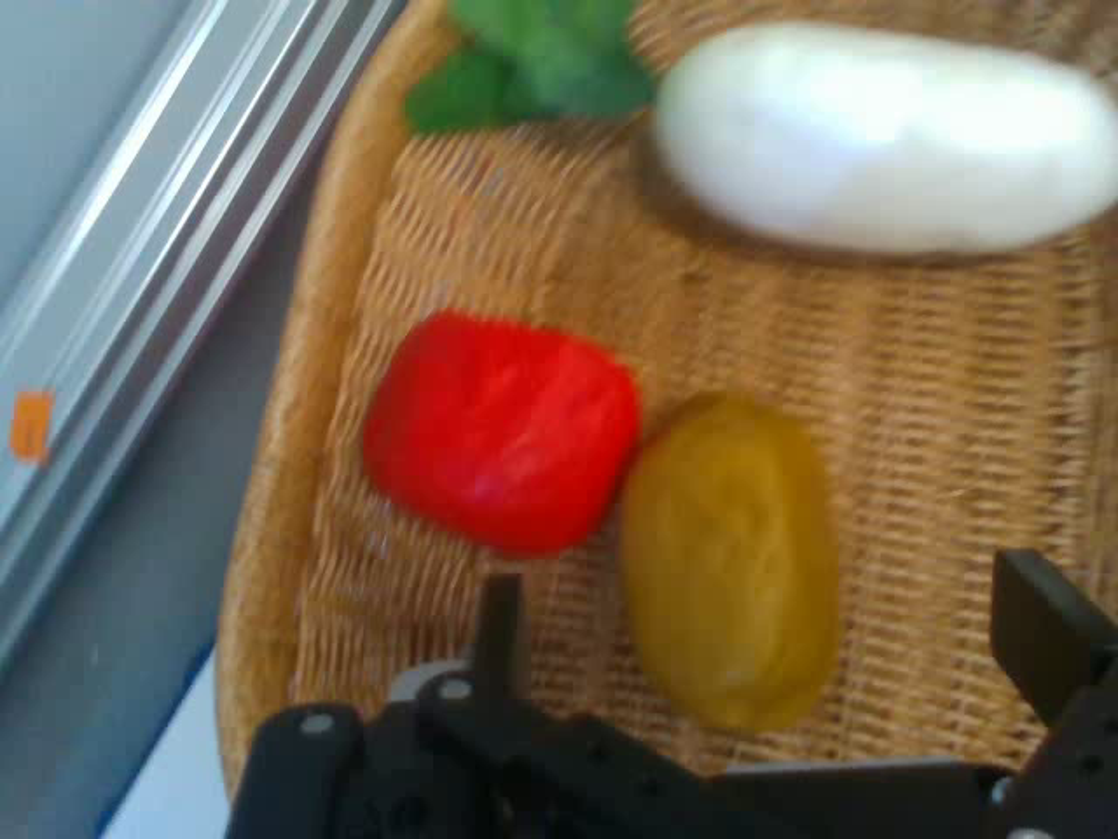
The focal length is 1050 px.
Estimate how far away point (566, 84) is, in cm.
31.7
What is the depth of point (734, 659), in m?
0.26
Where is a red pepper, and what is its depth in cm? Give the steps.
Location: (503, 430)
Endpoints: (381, 382), (615, 476)
Apparent size = √((615 - 381)² + (476 - 382)²) = 252 px
Physical size ≈ 7.1 cm
Depth = focal length × physical size / apparent size = 1050 × 7.1 / 252 = 29.6 cm
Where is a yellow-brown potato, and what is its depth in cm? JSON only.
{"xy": [731, 556], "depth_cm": 25.7}
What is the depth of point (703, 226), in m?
0.32
